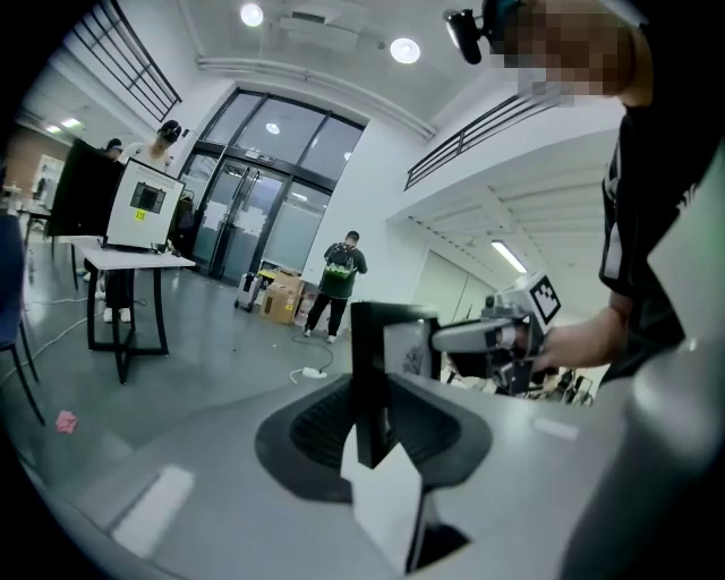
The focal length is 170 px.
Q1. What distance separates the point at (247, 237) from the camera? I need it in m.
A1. From where the picture was taken, the point at (247, 237) is about 3.033 m away.

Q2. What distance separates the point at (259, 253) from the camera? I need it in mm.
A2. The camera sees the point at (259, 253) at a depth of 3143 mm.

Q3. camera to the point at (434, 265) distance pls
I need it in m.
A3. The depth of the point at (434, 265) is 4.046 m.

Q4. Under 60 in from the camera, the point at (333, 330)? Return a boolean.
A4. False

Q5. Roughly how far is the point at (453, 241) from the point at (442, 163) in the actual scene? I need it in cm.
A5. Measured point to point, the point at (453, 241) and the point at (442, 163) are 194.9 cm apart.

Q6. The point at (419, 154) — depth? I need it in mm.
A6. Looking through the camera, the point at (419, 154) is about 3388 mm away.

